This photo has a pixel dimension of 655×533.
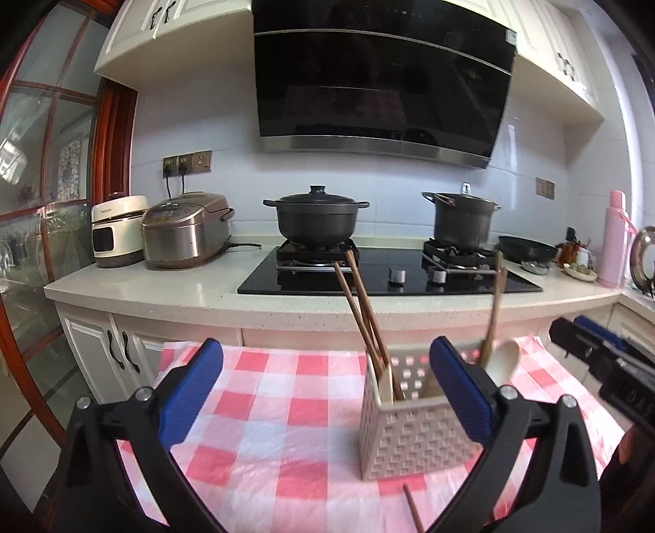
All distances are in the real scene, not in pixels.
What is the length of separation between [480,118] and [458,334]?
2.582ft

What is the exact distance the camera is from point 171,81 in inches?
30.44

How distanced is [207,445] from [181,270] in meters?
0.537

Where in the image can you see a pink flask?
(614,238)

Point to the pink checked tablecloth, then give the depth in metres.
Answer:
[278, 410], 0.325 metres

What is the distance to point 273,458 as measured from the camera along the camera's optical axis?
0.242m

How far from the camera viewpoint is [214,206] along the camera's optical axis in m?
0.717

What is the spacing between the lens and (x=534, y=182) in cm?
92.2

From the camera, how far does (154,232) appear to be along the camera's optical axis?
59.8 centimetres

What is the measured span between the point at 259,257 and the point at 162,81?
3.421 feet

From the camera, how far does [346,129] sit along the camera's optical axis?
773 mm

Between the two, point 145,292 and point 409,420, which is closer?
point 409,420

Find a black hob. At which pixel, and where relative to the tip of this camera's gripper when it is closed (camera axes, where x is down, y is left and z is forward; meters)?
(389, 279), offset (-0.012, -0.150, 0.459)

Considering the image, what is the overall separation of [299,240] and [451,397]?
23.71 inches

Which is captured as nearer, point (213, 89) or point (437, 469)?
point (437, 469)

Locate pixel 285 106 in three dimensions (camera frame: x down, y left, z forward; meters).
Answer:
(-0.542, 0.137, 0.706)

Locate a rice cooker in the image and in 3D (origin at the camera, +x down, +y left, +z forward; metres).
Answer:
(184,234), at (-0.100, 0.399, 0.628)

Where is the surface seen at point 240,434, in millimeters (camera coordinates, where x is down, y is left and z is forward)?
(220, 115, 273)

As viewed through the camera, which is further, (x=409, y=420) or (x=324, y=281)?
(x=324, y=281)

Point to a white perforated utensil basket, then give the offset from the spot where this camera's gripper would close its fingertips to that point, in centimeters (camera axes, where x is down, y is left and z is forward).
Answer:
[414, 435], offset (11.0, -7.7, 4.8)

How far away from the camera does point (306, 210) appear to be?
61.3 cm

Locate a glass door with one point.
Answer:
(37, 246)

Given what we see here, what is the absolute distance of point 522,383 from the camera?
0.330 m
